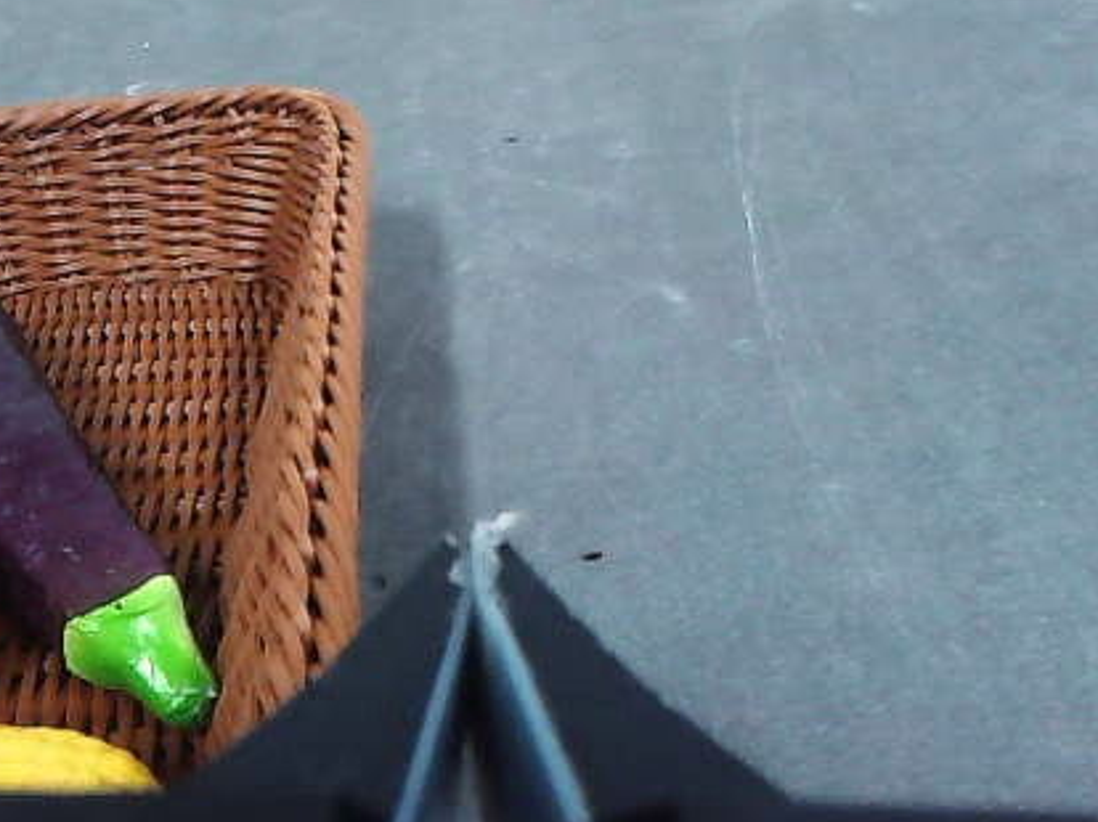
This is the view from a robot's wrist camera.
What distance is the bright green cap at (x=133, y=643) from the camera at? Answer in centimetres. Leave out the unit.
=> 23.6
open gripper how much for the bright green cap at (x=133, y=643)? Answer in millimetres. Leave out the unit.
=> 22
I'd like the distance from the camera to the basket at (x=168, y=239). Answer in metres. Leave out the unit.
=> 0.388
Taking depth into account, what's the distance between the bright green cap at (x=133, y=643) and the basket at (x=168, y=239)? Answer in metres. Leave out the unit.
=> 0.181
